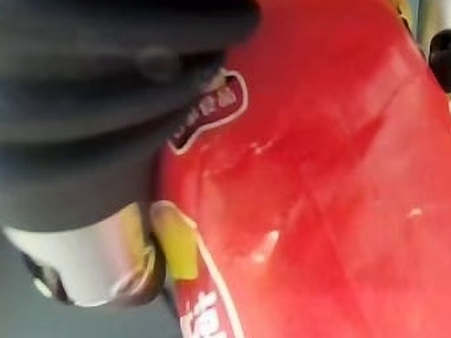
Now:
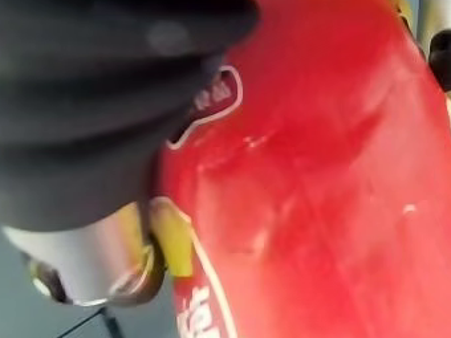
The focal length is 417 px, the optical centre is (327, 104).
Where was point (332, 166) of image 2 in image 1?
moved
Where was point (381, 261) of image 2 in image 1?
moved
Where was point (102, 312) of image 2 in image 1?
hidden
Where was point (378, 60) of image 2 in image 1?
moved
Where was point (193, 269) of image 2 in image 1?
on the gripper
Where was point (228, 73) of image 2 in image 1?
moved
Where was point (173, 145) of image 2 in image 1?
moved
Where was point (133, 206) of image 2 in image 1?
on the gripper
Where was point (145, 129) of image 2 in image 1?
on the gripper
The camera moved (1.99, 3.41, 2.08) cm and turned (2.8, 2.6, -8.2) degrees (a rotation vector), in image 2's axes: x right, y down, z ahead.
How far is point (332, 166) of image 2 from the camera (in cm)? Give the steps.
Same point in image 1: it moved, so can't triangulate
Depth ≈ 7.5 cm
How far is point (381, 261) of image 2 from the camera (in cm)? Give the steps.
Same point in image 1: it moved, so can't triangulate
Depth ≈ 6.8 cm
